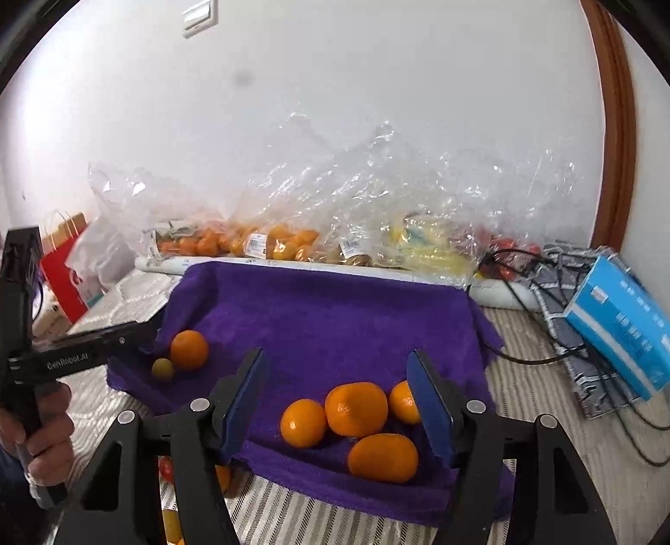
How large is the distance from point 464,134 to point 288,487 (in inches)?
18.99

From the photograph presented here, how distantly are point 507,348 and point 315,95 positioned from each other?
44.5 centimetres

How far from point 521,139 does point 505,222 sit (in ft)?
0.56

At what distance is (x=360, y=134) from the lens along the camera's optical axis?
0.38 metres

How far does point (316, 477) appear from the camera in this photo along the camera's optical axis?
0.384 feet

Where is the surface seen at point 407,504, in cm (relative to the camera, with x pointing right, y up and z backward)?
(4.0, -12.5, -10.0)

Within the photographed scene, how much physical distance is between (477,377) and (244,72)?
546 mm

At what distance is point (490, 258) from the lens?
0.28 meters

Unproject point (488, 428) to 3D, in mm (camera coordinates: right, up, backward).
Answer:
(45, -45, -59)

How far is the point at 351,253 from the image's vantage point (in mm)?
344

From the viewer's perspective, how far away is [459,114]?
332 millimetres

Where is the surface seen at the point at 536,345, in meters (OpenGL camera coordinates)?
(0.214, -0.075, -0.215)

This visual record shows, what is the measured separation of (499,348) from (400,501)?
0.17m

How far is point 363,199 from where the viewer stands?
0.37 m

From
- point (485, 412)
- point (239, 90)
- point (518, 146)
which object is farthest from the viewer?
point (239, 90)

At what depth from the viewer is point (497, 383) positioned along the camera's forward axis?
0.19m

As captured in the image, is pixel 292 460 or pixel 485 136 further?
pixel 485 136

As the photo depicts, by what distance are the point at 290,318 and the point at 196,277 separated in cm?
14.7

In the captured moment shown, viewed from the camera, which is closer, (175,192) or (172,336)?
(172,336)

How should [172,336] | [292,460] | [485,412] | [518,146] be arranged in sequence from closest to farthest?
[485,412]
[292,460]
[172,336]
[518,146]

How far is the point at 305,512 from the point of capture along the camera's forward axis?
12.0cm

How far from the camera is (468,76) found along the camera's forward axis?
29.5cm

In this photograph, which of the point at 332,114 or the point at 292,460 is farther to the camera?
the point at 332,114
